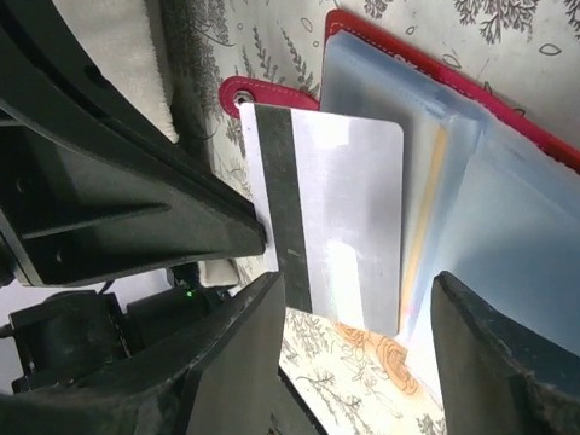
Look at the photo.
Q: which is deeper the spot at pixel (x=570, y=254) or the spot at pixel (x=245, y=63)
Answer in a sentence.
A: The spot at pixel (x=245, y=63) is further.
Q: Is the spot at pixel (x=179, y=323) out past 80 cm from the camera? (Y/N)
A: N
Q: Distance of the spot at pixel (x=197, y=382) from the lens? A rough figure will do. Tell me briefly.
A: Roughly 8 cm from the viewpoint.
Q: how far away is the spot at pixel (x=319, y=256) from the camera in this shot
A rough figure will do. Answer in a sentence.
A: Its depth is about 19 cm.
